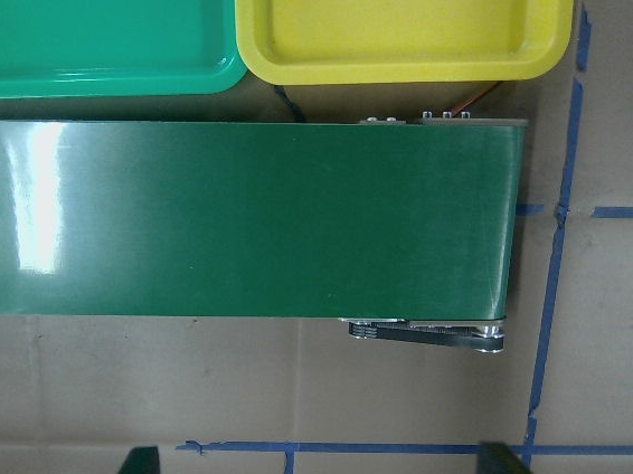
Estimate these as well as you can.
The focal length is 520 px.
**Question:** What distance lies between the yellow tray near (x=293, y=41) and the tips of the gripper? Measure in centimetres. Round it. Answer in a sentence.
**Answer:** The straight-line distance between the gripper tips and the yellow tray near (x=293, y=41) is 36 cm.

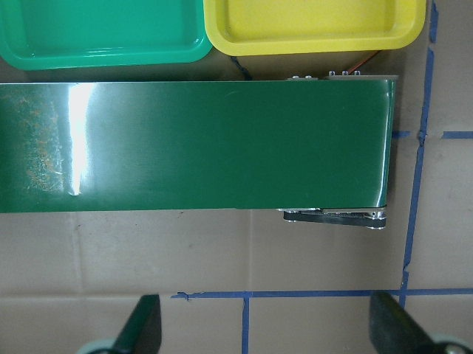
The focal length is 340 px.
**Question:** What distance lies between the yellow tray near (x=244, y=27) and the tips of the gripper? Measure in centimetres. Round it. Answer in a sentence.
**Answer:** The straight-line distance between the gripper tips and the yellow tray near (x=244, y=27) is 36 cm.

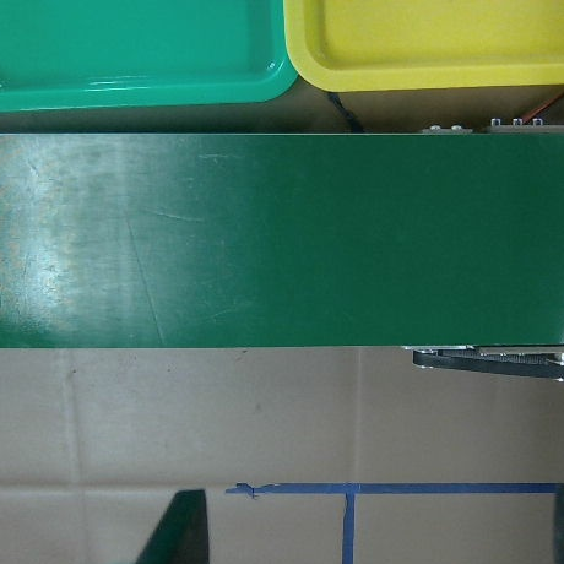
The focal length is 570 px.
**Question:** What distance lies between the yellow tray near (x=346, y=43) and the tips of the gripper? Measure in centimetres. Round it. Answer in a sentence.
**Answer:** The straight-line distance between the gripper tips and the yellow tray near (x=346, y=43) is 36 cm.

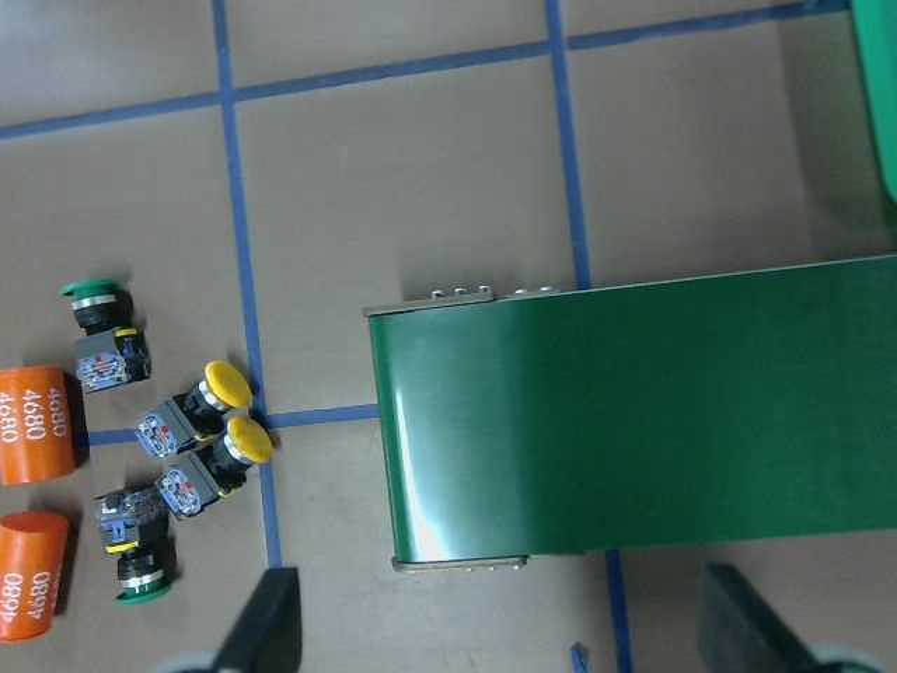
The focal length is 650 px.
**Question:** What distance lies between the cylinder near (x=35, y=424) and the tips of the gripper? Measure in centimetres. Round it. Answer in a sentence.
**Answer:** The straight-line distance between the gripper tips and the cylinder near (x=35, y=424) is 42 cm.

